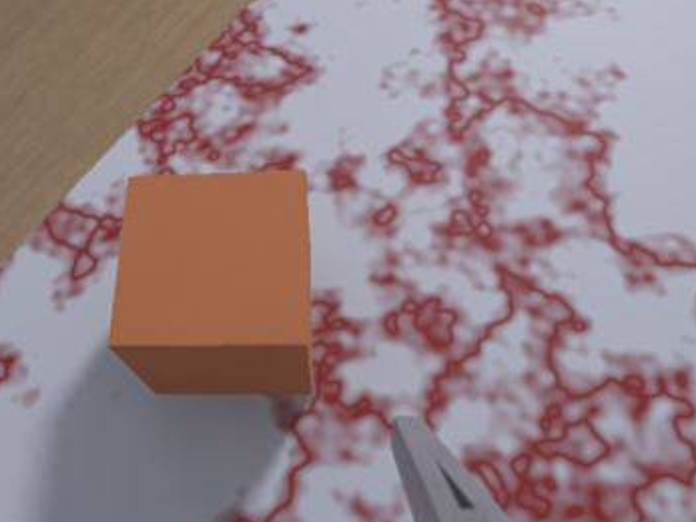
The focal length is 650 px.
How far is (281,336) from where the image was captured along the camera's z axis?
11.7cm

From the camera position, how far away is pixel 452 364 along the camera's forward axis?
155mm

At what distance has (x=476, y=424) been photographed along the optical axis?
0.488 feet

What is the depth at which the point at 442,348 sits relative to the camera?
0.156 m

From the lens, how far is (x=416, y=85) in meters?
0.190

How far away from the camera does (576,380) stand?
0.505ft
